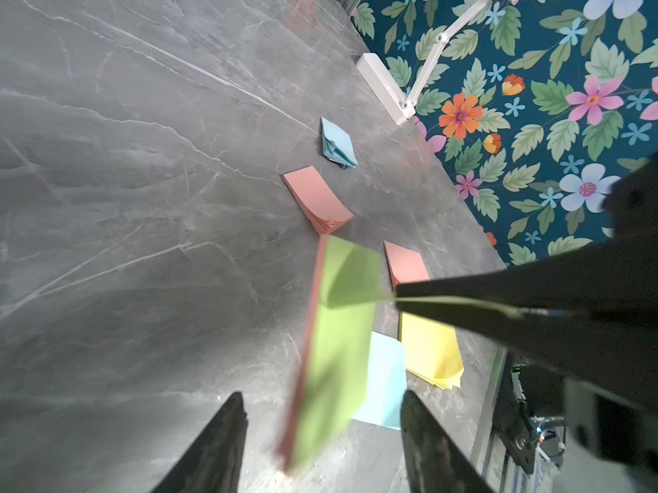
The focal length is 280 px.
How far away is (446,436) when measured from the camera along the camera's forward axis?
74mm

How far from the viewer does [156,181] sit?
0.697 ft

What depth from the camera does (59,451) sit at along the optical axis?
0.130m

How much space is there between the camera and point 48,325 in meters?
0.145

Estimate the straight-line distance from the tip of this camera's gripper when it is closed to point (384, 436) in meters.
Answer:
0.189

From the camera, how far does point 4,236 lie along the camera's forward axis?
0.489ft

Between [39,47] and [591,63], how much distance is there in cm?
75.4

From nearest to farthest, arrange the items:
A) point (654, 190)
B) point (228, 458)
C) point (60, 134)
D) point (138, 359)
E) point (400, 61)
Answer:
point (228, 458)
point (654, 190)
point (138, 359)
point (60, 134)
point (400, 61)

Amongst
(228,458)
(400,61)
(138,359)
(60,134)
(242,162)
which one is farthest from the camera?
(400,61)

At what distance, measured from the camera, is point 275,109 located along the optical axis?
0.339m

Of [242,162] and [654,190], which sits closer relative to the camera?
[654,190]

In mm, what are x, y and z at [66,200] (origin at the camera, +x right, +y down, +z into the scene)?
(-165, -27, 173)

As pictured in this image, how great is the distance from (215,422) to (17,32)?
29.4 centimetres

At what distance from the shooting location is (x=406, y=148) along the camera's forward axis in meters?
0.538

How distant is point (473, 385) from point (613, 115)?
524mm

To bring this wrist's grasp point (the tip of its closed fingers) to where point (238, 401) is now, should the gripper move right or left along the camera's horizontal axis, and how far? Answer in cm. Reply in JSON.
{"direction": "left", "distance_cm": 2.7}

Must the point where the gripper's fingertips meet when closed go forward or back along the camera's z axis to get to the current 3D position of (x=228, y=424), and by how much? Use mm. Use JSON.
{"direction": "back", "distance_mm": 22}

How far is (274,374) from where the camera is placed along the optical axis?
0.679 feet

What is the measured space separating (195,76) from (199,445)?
12.48 inches

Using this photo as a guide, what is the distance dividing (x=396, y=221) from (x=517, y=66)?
0.430 metres

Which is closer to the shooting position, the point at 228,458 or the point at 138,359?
the point at 228,458

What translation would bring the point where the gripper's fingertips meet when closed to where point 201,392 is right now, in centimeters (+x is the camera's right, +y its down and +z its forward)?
(-8.1, 3.6, 7.9)

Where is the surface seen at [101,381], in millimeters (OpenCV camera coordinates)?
(-124, 69, 149)

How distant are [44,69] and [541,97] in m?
0.727

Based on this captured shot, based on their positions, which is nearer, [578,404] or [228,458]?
[228,458]

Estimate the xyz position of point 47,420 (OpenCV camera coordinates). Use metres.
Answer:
(-0.136, 0.079, 0.132)

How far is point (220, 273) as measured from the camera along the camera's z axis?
213 mm
